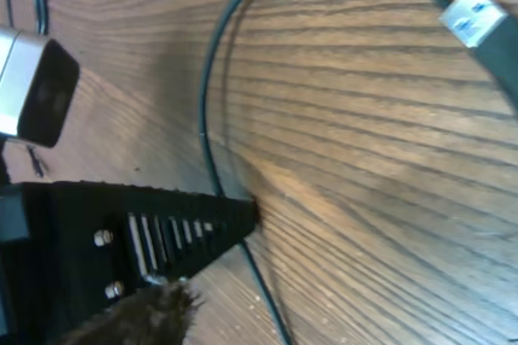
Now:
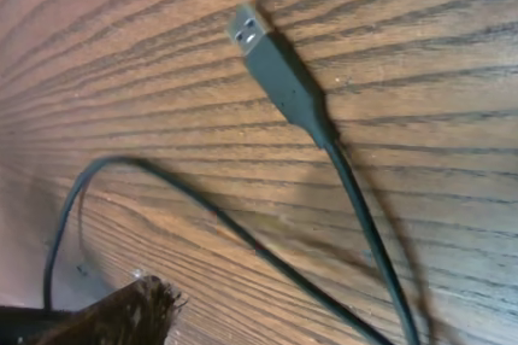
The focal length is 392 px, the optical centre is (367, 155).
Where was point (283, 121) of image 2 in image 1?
[501, 112]
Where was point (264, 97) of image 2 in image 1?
[484, 79]
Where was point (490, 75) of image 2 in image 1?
out of view
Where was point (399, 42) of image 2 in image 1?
out of view
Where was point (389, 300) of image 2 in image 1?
out of view
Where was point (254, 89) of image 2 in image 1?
[473, 68]
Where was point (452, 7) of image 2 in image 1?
out of view
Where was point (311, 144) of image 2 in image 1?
out of view
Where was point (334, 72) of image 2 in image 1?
out of view
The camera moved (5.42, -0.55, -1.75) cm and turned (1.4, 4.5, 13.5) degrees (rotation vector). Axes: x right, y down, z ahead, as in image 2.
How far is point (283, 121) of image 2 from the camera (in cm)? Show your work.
Match in image 1: (501, 112)
Lens distortion: small
Without the rotation = (501, 112) rotated by (-1.4, -4.5, -13.5) degrees = (455, 97)
Disparity in x = 455 - 283 = 172 px
Pixels from centre = 455 - 367 = 88 px
Depth = (focal length * move right - pixels from centre * move ahead) / disparity = (392 * 5.42 - 88 * (-1.75)) / 172 = (2124.64 - (-154)) / 172 = 2278.64 / 172 = 13.2 cm
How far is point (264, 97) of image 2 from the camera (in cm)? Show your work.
Match in image 1: (484, 79)
Lens distortion: small
Without the rotation = (484, 79) rotated by (-1.4, -4.5, -13.5) degrees = (432, 69)
Disparity in x = 432 - 264 = 168 px
Pixels from centre = 432 - 367 = 65 px
Depth = (focal length * move right - pixels from centre * move ahead) / disparity = (392 * 5.42 - 65 * (-1.75)) / 168 = (2124.64 - (-113.75)) / 168 = 2238.39 / 168 = 13.3 cm
